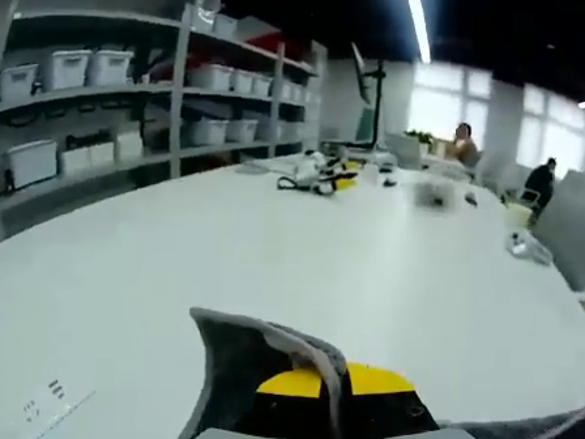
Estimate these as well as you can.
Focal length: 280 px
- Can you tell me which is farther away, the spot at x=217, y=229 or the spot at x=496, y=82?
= spot at x=496, y=82
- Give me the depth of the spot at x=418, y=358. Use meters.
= 0.23
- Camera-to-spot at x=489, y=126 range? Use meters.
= 4.35
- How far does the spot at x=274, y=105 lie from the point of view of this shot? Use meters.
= 3.07
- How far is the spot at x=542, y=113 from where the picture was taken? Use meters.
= 3.67
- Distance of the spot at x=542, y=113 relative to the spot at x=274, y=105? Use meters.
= 5.40
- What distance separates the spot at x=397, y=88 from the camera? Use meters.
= 4.96
